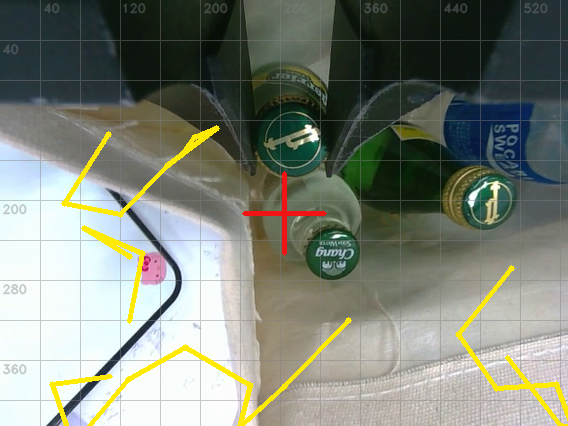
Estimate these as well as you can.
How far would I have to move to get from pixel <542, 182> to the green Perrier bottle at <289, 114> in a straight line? Straight line: 14.9 cm.
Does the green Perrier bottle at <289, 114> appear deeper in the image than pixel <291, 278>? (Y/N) N
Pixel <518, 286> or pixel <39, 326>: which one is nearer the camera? That would be pixel <518, 286>.
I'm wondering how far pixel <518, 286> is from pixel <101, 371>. The distance is about 27.1 cm.
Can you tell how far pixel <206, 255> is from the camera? Pixel <206, 255> sits about 33.9 cm away.
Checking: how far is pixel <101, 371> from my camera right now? Around 25.3 cm.
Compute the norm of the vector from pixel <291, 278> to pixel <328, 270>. About 2.7 cm, straight-line.
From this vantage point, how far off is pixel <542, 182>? Approximately 17.8 cm.
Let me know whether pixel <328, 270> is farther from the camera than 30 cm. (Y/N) N
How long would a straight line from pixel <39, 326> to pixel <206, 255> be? Looks like 14.3 cm.
